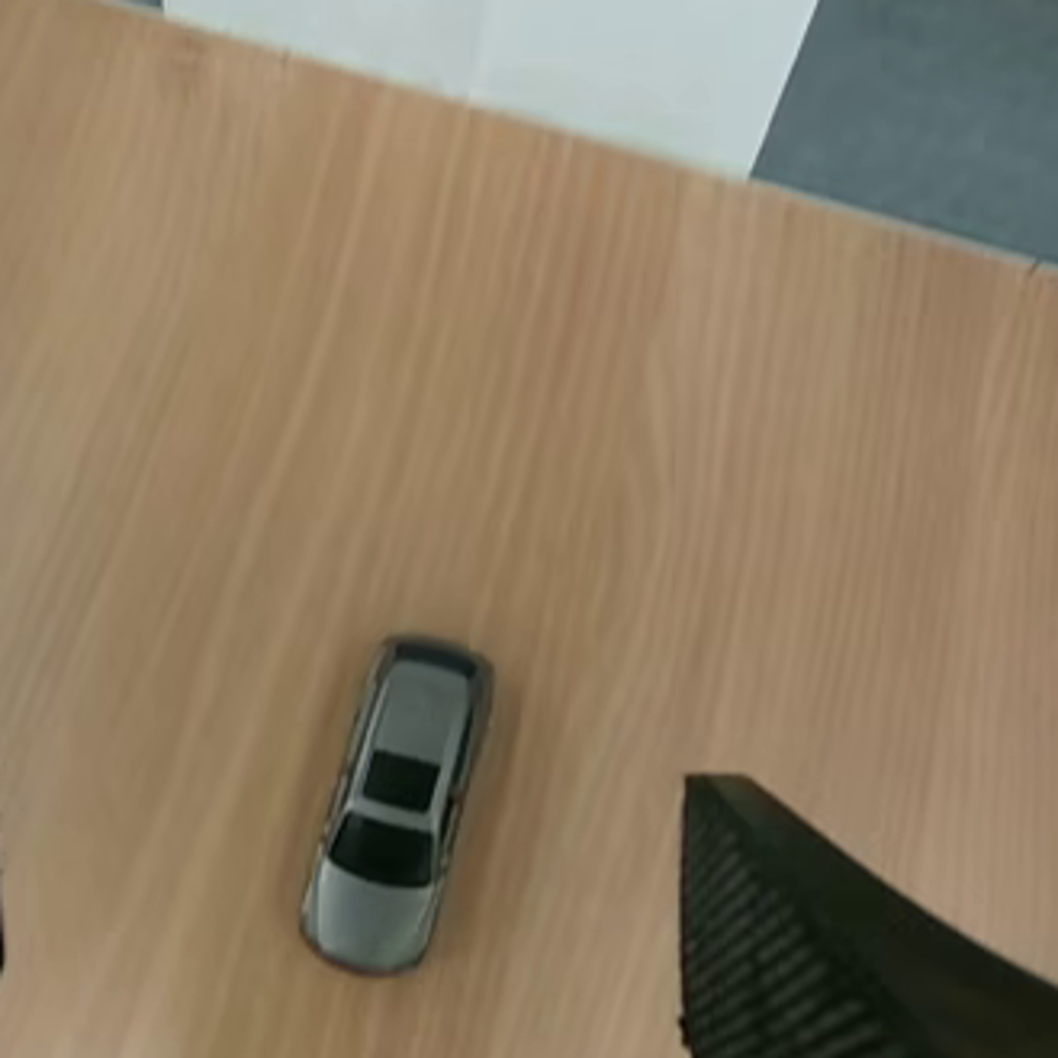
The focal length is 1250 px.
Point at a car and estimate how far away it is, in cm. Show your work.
Pixel: (393, 821)
Edge pixels: (353, 969), (443, 641)
Size in pixels = √((443 − 353)² + (969 − 641)²) = 340 px
Actual size ≈ 6.6 cm
Depth = focal length × actual size ÷ size in pixels = 1250 × 6.6 ÷ 340 = 24.3 cm
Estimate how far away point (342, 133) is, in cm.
31.4
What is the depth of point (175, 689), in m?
0.267
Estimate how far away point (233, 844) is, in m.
0.258
